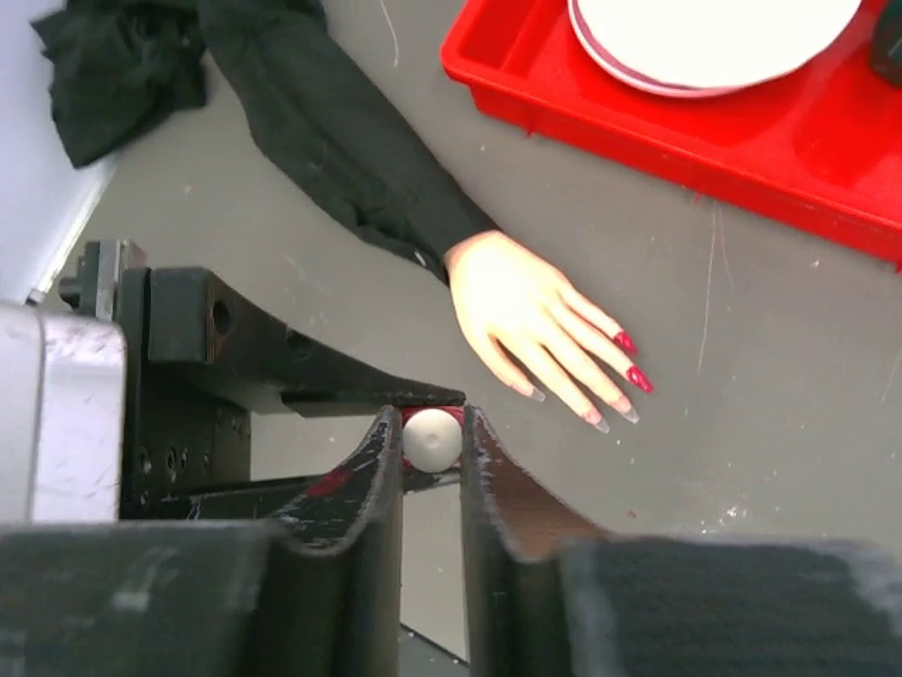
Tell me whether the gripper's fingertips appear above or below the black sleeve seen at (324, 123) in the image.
below
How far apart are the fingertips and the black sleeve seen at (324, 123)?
approx. 38.8 cm
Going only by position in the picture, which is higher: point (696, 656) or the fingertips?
the fingertips
